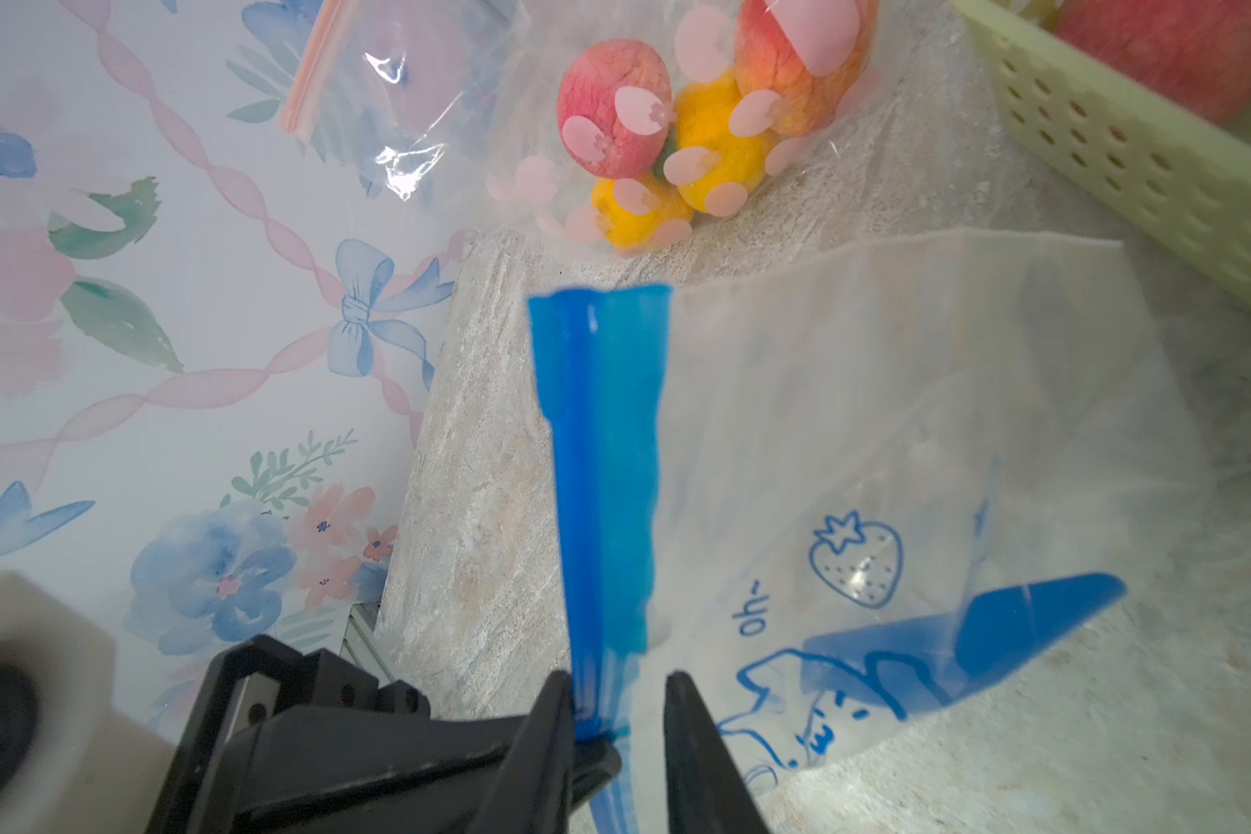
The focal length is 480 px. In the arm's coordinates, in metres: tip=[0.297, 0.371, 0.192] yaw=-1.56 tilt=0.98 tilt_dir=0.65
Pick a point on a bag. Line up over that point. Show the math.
Bag: at (665, 101)
Going straight down, the gripper lands at: (878, 624)
Gap right in the image ~ -0.032 m
Gap up in the image ~ 0.212 m
Image right, in the arm's axes = (cos(yaw), sin(yaw)) = (cos(-1.56), sin(-1.56)) = (0.011, -1.000)
Image up, in the arm's axes = (-sin(yaw), cos(yaw)) = (1.000, 0.011)
Move = gap right * image right + gap up * image up = -0.032 * (0.011, -1.000) + 0.212 * (1.000, 0.011) = (0.212, 0.034) m
New position = tip + move = (0.297, 0.371) + (0.212, 0.034) = (0.509, 0.405) m
Length of the move = sqrt(0.212**2 + 0.034**2) = 0.215 m
Already lined up (within 0.02 m)? 0.215 >= 0.02, so no
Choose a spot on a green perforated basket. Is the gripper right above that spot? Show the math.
Green perforated basket: at (1115, 128)
Going straight down, the gripper lands at: (878, 624)
Gap right in the image ~ 0.103 m
Gap up in the image ~ 0.144 m
Image right, in the arm's axes = (cos(yaw), sin(yaw)) = (cos(-1.56), sin(-1.56)) = (0.011, -1.000)
Image up, in the arm's axes = (-sin(yaw), cos(yaw)) = (1.000, 0.011)
Move = gap right * image right + gap up * image up = 0.103 * (0.011, -1.000) + 0.144 * (1.000, 0.011) = (0.145, -0.101) m
New position = tip + move = (0.297, 0.371) + (0.145, -0.101) = (0.442, 0.270) m
Length of the move = sqrt(0.145**2 + (-0.101)**2) = 0.177 m
Lined up (within 0.02 m)? 0.177 >= 0.02, so no
